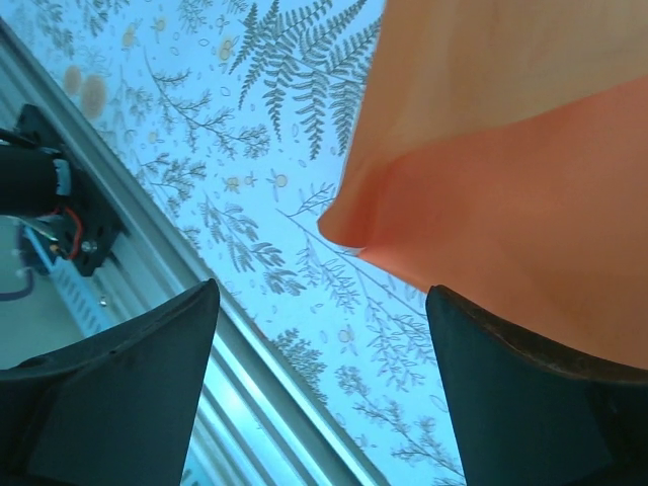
Operator: Which one is more distant from the lens: the spot at x=143, y=86 or the spot at x=613, y=259?
Robot: The spot at x=143, y=86
Operator: Let me know the depth of the spot at x=446, y=455.
Robot: 0.212 m
Operator: Seen from the camera, which is farther off, the spot at x=389, y=133 or the spot at x=81, y=128?
Robot: The spot at x=81, y=128
